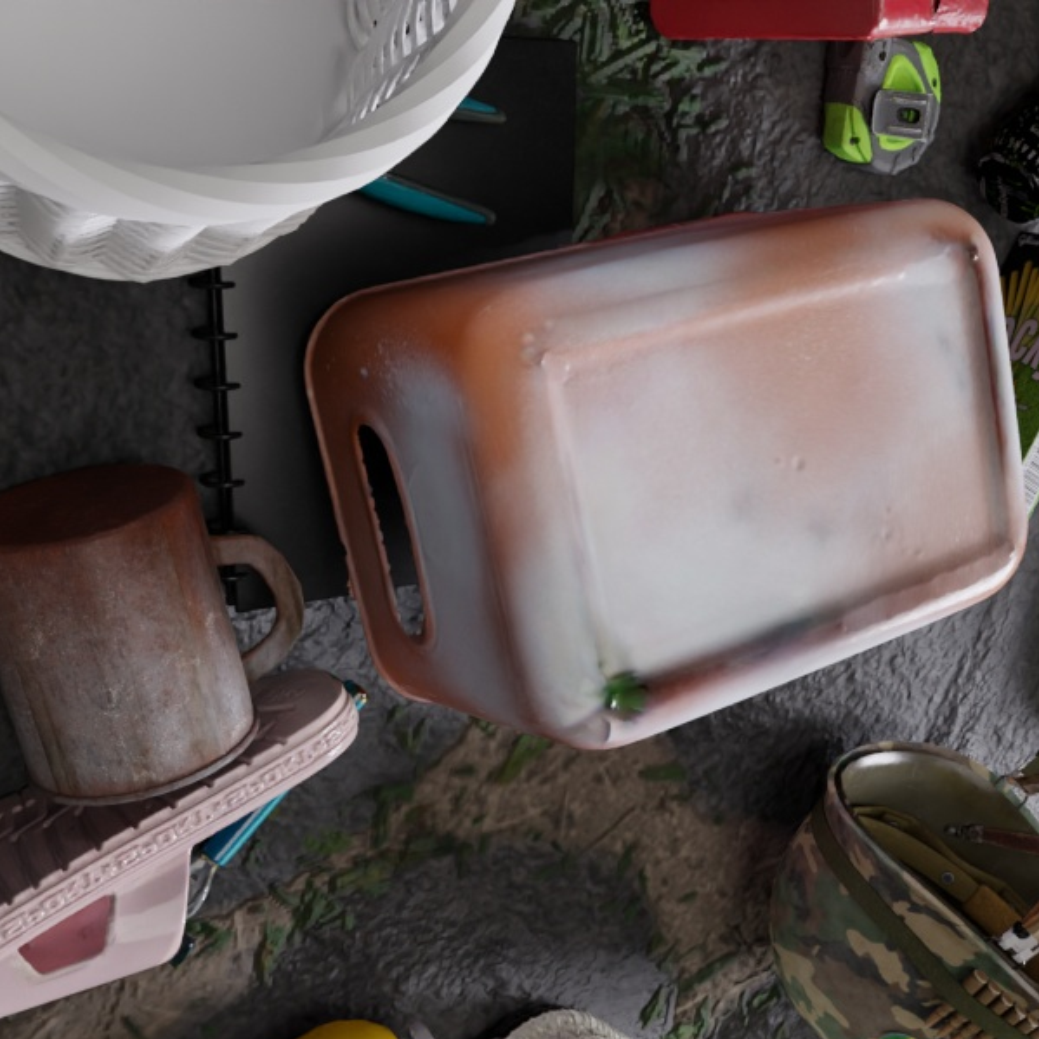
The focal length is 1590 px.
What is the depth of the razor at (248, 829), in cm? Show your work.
Edges: (362, 688), (170, 963)
True span across the view ≈ 14.9 cm
Span in pixels = √((362 − 170)² + (963 − 688)²) = 335 px
Distance = focal length × true span / span in pixels = 1590 × 14.9 / 335 = 70.7 cm
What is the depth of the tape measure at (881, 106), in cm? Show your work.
Edges: (883, 38), (883, 174)
True span across the view ≈ 6.5 cm
Span in pixels = 174 − 38 = 136 px
Distance = focal length × true span / span in pixels = 1590 × 6.5 / 136 = 76.0 cm
